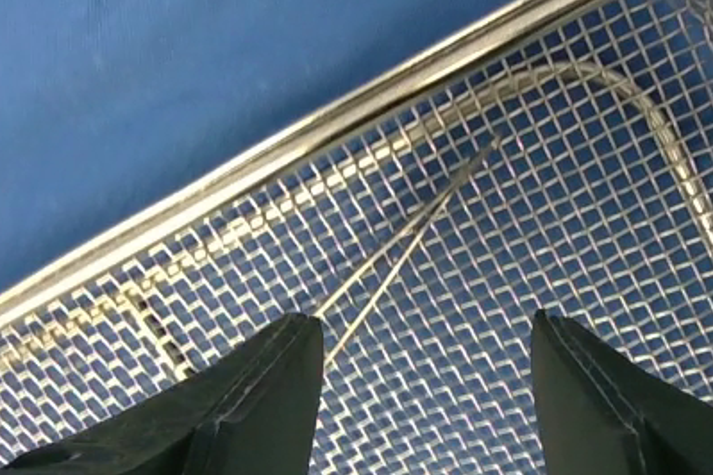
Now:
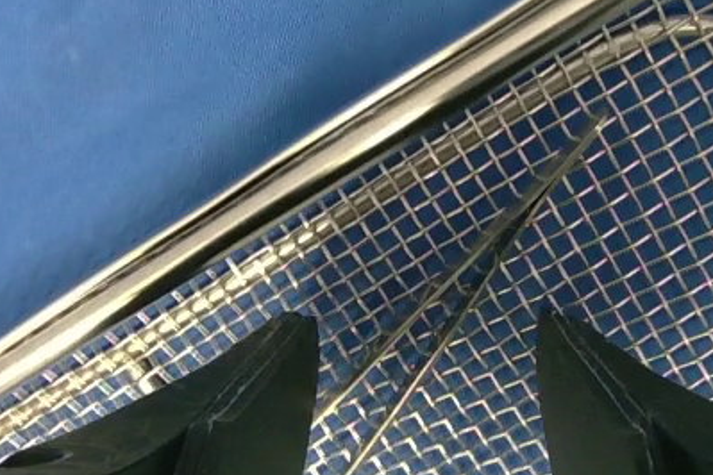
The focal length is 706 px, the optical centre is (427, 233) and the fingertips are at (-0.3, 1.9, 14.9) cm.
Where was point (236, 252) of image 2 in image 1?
[216, 220]
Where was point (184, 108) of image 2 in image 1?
[182, 105]
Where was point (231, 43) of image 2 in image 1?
[220, 59]
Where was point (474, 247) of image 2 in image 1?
[400, 230]
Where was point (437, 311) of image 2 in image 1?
[372, 278]
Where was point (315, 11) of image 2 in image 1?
[284, 39]
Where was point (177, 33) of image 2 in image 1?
[179, 48]
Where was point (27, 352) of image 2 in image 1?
[46, 287]
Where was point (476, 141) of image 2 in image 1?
[404, 147]
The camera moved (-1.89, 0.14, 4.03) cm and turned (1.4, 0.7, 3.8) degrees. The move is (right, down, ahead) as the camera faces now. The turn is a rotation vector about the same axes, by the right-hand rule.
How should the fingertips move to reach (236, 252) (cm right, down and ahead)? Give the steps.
Same point in image 1: (216, 220)
Lens distortion: small
Without the rotation = (216, 220) rotated by (-1.4, -0.7, -3.8) degrees = (207, 252)
Shift in x = 207 - 236 = -29 px
Pixels from centre = 207 - 427 = -220 px
Depth = (focal length · move right - pixels from centre · move ahead) / shift = (706 · (-1.89) - (-220) · 4.03) / (-29) = (-1334.34 - (-886.6)) / (-29) = -447.74 / (-29) = 15.4 cm
Right of the camera = (x - centre x) · depth / focal length = (236 - 427) · 15.4 / 706 = -4.2 cm
Down from the camera = (y - centre y) · depth / focal length = (252 - 233) · 15.4 / 706 = 0.4 cm
From the fingertips = (right, down, depth) - fingertips = (-4.2, 0.4, 15.4) - (-0.3, 1.9, 14.9) = (-3.9, -1.5, 0.5) cm
Is that point where the fingertips would close? maybe
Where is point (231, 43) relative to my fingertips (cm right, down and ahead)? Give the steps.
Same point in image 1: (220, 59)
Lens distortion: small
Without the rotation = (220, 59) rotated by (-1.4, -0.7, -3.8) degrees = (201, 91)
Shift in y = 91 - 43 = 48 px
Pixels from centre = 91 - 233 = -142 px
Depth = (focal length · move down - pixels from centre · move ahead) / shift = (706 · 0.14 - (-142) · 4.03) / 48 = (98.84 - (-572.26)) / 48 = 671.1 / 48 = 14.0 cm
Right of the camera = (x - centre x) · depth / focal length = (231 - 427) · 14.0 / 706 = -3.9 cm
Down from the camera = (y - centre y) · depth / focal length = (43 - 233) · 14.0 / 706 = -3.8 cm
From the fingertips = (right, down, depth) - fingertips = (-3.9, -3.8, 14.0) - (-0.3, 1.9, 14.9) = (-3.6, -5.7, -0.9) cm
Is that point where the fingertips would close? no
